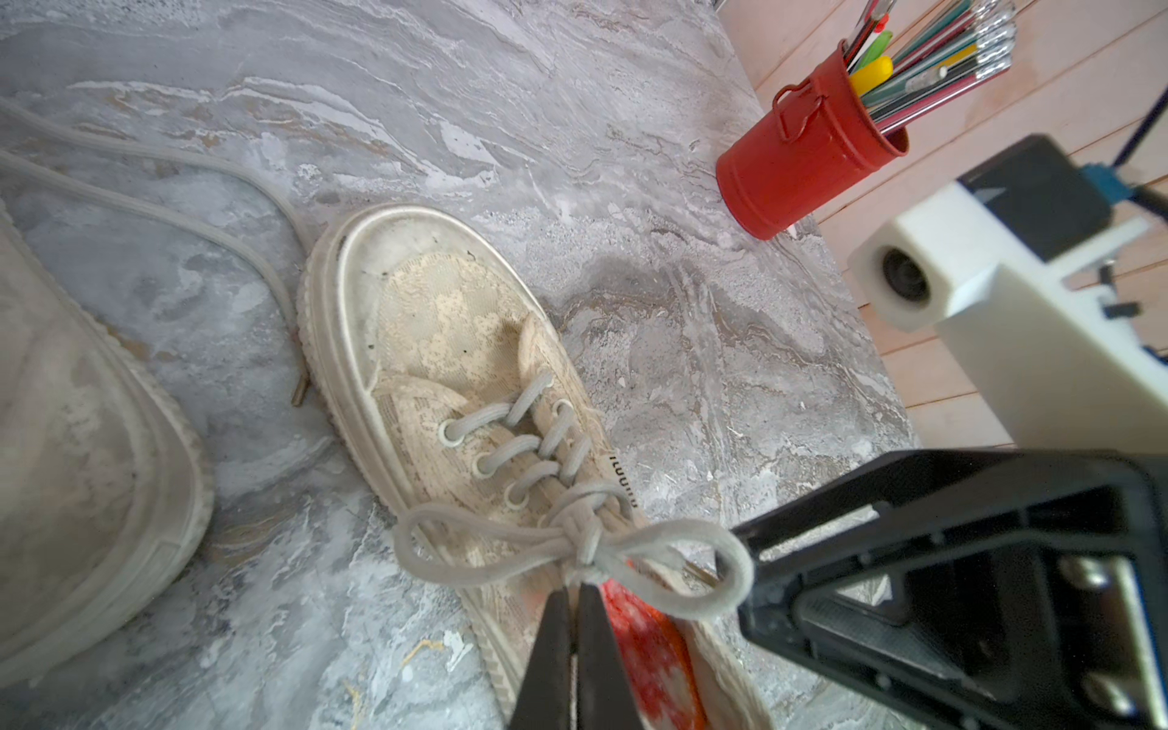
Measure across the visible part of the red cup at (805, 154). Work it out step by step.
True size ≈ 8.4 cm
Endpoints: (772, 107), (835, 196)
Apparent size = √((835 - 772)² + (196 - 107)²) = 109 px
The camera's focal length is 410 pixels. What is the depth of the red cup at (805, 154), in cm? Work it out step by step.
Depth = focal length · true size / apparent size = 410 · 8.4 / 109 = 31.6 cm
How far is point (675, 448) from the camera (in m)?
0.259
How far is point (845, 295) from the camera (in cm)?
45.7
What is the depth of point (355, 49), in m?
0.220
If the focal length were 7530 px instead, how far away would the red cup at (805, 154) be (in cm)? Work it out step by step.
Depth = focal length · true size / apparent size = 7530 · 8.4 / 109 = 580.3 cm
